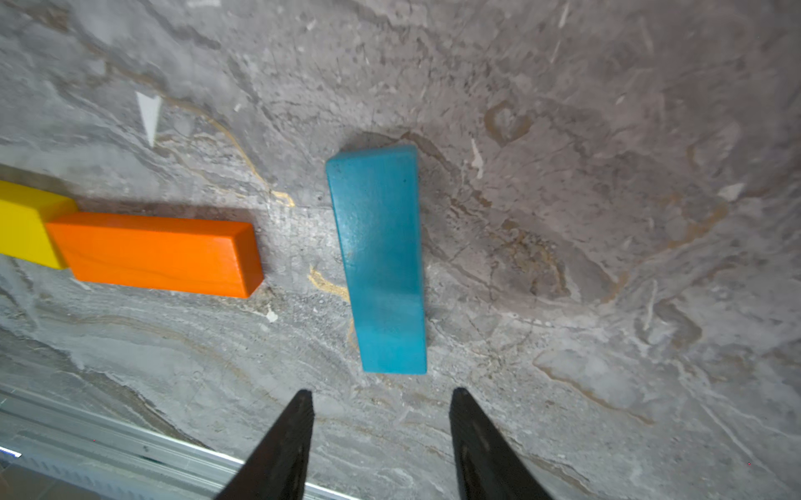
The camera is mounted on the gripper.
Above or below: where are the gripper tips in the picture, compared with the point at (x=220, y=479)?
above
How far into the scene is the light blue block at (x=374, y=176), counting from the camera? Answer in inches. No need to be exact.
4 inches
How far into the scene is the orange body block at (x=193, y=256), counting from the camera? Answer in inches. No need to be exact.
5 inches
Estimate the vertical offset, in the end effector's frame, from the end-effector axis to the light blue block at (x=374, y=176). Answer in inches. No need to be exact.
3 inches up
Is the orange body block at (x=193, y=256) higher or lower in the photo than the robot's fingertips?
higher
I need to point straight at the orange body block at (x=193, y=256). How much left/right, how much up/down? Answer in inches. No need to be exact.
3 inches left, 1 inch up
